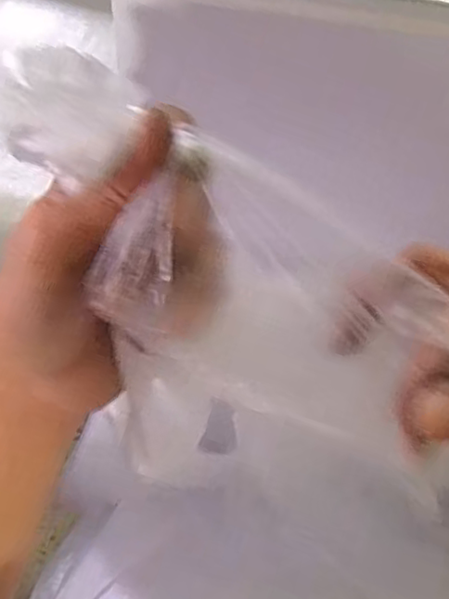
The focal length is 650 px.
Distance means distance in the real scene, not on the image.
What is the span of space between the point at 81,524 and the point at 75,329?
0.238 meters

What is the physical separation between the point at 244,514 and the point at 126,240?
297 millimetres

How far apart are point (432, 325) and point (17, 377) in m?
0.138

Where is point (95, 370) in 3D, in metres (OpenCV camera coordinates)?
(-0.044, 0.024, 0.226)

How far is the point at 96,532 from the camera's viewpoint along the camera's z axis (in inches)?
15.78

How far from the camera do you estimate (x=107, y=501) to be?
429 millimetres

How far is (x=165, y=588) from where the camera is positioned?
368 mm

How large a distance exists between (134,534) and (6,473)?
7.06 inches

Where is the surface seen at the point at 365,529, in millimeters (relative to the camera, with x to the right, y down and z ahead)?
(86, 139, 401)

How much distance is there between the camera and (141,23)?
0.273 meters

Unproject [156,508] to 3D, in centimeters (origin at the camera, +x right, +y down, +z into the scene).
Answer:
(-4.5, 13.7, 43.6)

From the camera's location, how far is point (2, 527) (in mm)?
258

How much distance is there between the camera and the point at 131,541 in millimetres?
400

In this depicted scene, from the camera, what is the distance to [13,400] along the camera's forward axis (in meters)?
0.231

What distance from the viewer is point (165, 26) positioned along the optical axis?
27.1cm

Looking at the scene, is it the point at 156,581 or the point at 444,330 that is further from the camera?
the point at 156,581

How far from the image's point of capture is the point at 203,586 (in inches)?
14.74

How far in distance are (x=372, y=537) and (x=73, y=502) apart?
0.186m

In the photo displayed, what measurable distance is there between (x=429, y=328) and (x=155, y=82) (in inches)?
6.49
